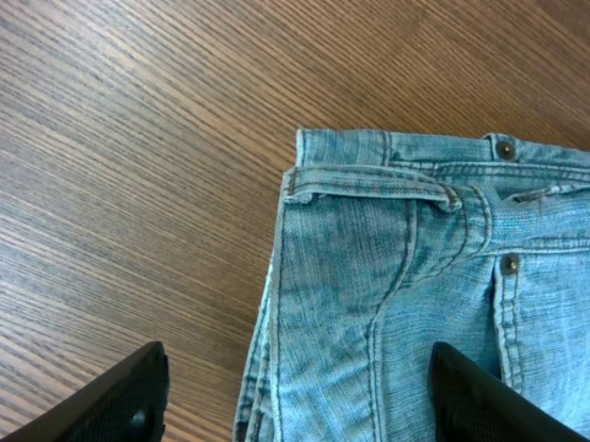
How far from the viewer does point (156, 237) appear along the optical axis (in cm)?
18.1

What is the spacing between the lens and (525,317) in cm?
20.1

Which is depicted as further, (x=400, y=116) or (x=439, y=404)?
(x=400, y=116)

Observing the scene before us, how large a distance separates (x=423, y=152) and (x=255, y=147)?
0.252ft

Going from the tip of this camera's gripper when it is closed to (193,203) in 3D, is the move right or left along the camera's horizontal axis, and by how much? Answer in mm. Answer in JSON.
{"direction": "left", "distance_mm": 46}

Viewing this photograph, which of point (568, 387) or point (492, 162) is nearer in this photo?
point (492, 162)

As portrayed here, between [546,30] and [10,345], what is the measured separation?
29.2 cm

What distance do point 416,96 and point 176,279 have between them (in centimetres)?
14.1

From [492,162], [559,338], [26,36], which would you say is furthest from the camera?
[559,338]

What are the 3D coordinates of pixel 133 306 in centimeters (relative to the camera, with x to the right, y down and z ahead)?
(-7.5, 4.0, 18.6)

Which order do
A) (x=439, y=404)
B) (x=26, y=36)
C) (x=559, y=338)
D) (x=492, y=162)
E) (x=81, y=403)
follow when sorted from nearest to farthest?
(x=81, y=403) → (x=439, y=404) → (x=26, y=36) → (x=492, y=162) → (x=559, y=338)

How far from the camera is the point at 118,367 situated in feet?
0.257

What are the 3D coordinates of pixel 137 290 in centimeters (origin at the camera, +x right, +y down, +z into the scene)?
(-7.3, 3.2, 18.4)

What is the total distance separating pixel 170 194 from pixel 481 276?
151 millimetres

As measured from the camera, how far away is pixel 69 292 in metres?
0.180

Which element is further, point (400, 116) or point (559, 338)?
point (559, 338)

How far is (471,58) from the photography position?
18.6cm

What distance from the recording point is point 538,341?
20.6 cm

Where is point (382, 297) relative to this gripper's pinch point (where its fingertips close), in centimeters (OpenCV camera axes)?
(3.8, 0.0, 7.9)

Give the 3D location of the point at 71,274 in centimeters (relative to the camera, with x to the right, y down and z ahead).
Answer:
(-10.0, 2.4, 17.9)

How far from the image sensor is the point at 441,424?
87 millimetres

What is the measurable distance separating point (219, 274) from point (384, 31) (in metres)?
0.134

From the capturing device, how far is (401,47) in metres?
0.180

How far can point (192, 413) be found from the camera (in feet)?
0.662

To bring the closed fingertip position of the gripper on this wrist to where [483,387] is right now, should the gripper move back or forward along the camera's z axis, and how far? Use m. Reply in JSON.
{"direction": "back", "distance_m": 0.026}

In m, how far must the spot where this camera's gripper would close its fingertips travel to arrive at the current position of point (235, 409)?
0.131

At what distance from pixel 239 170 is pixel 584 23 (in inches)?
7.21
